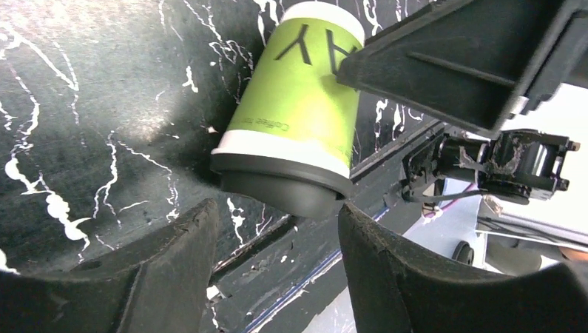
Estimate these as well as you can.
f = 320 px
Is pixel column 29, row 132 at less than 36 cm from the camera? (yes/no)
Yes
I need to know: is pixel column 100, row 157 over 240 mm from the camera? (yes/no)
No
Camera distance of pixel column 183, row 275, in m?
0.099 m
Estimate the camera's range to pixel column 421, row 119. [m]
0.438 m
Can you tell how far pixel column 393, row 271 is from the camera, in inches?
3.1 in
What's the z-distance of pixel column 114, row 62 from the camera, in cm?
16.5 cm
